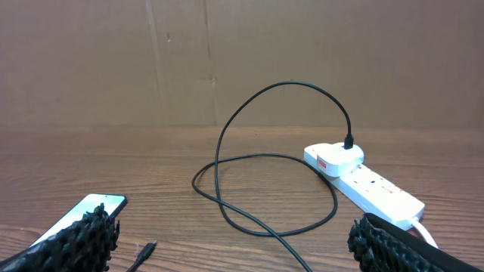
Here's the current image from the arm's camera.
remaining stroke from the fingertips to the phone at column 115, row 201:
23 cm
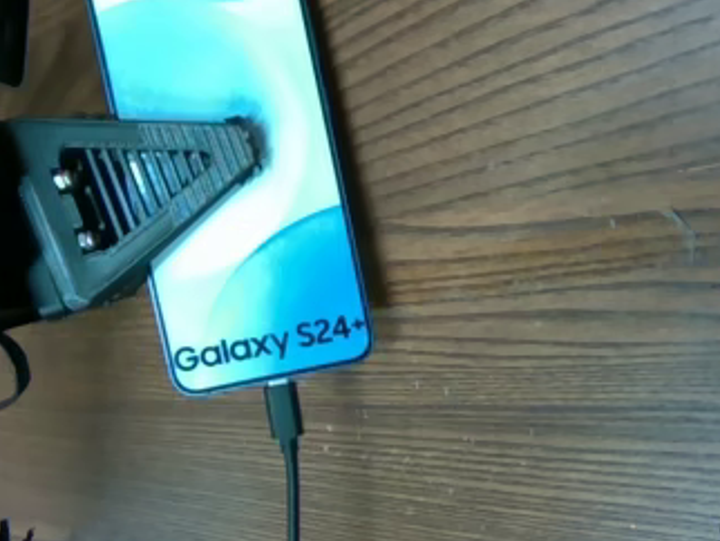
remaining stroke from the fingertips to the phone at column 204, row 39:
21 cm
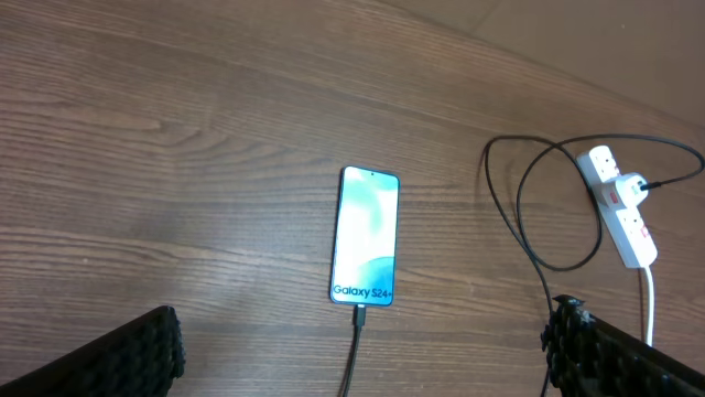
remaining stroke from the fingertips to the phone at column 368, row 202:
31 cm
